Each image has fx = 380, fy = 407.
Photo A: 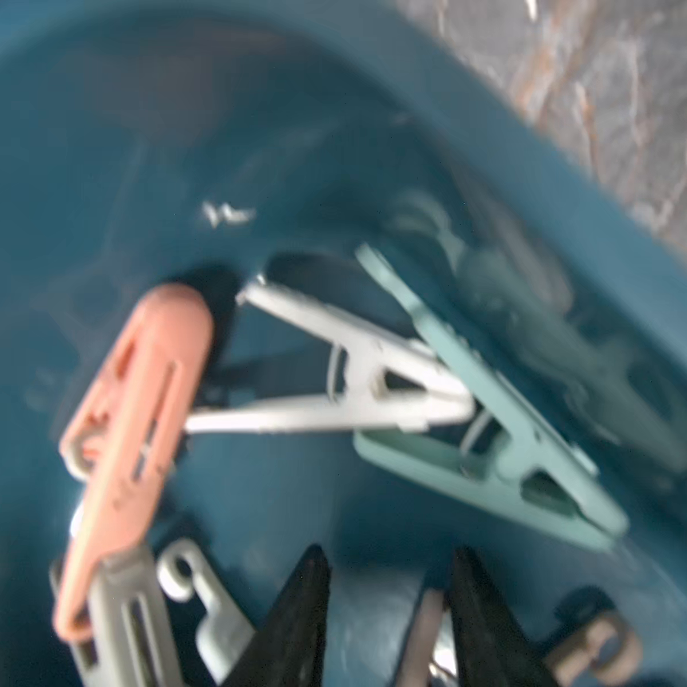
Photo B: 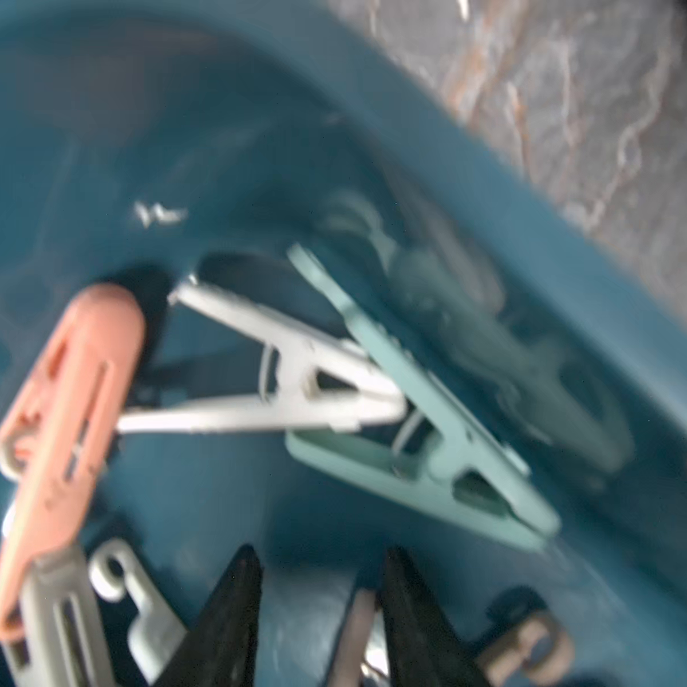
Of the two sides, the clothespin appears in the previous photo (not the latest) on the left.
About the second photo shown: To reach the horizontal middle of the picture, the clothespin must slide right.
